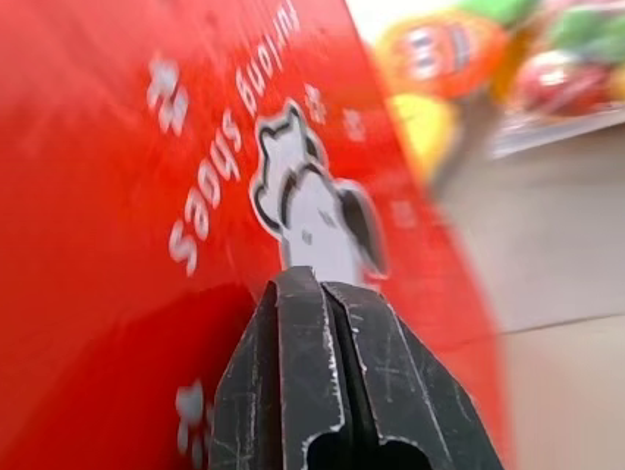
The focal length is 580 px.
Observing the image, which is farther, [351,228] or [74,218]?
[351,228]

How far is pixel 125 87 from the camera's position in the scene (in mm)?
84

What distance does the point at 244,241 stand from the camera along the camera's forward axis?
0.102 metres

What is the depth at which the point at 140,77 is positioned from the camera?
87 millimetres

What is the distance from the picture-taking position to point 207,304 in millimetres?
89

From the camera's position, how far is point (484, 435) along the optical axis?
0.205 ft

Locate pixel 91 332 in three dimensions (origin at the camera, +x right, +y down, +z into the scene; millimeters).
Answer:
(-27, 12, 71)

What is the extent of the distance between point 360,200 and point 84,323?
0.313 feet

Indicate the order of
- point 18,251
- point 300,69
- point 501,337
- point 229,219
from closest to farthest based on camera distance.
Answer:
1. point 18,251
2. point 229,219
3. point 300,69
4. point 501,337

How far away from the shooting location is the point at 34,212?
0.072 meters

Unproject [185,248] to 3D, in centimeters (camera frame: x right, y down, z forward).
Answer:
(-1.9, 0.2, 8.8)

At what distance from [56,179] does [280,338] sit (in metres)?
0.035

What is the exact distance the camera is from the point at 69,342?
0.069 m

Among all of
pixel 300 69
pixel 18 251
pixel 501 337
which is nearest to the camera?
pixel 18 251

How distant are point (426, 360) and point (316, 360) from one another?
14 millimetres

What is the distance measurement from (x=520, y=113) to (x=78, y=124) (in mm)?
262

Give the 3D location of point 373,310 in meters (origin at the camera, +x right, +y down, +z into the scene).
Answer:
(0.008, 0.010, 0.079)

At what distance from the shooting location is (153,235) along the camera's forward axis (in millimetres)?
82

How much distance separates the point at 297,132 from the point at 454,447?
0.285ft

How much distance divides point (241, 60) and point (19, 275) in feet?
0.214

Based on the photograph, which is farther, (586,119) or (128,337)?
(586,119)

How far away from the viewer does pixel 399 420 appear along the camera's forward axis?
62 mm

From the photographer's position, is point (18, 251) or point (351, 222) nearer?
point (18, 251)
